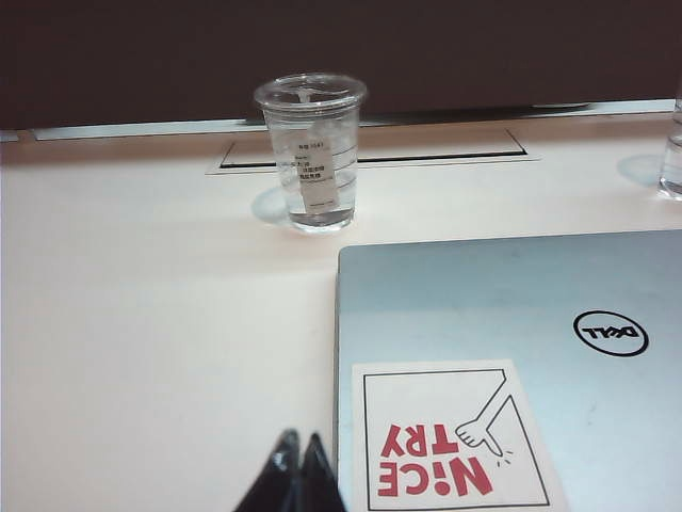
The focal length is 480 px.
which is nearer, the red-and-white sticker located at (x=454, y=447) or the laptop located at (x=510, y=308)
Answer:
red-and-white sticker
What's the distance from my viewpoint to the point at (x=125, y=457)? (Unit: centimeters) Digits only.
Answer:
26
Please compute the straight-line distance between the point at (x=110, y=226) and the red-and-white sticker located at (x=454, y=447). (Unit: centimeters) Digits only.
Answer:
40
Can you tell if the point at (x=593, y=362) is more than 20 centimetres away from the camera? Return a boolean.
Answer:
true
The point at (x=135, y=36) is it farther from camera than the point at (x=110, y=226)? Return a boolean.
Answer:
true
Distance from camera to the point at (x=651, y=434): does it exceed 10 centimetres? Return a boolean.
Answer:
true
